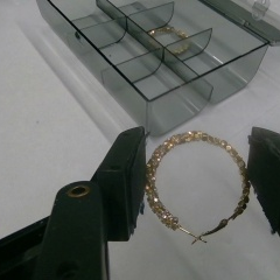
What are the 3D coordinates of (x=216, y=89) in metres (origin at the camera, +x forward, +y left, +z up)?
(0.191, -0.059, 0.040)

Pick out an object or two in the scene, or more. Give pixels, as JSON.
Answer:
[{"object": "gold beaded hoop earring", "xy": [196, 139]}]

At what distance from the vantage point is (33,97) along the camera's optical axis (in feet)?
0.722

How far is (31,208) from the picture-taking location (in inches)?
6.48

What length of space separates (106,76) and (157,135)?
60mm

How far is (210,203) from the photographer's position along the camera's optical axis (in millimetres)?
161

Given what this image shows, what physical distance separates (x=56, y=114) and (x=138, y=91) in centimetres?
8.1

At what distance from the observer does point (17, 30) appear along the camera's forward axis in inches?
10.85

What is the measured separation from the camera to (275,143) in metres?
0.083

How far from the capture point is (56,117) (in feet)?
0.679

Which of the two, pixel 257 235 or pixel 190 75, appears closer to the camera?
pixel 257 235

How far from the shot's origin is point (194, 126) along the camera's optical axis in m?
0.199

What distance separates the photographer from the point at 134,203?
0.267 ft

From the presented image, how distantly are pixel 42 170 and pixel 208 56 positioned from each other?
18.3 centimetres

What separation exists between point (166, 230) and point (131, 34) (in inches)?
7.54

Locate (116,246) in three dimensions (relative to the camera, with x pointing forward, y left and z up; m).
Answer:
(0.149, 0.013, -0.061)

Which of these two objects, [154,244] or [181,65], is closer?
[154,244]

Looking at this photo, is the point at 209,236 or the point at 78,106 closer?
the point at 209,236
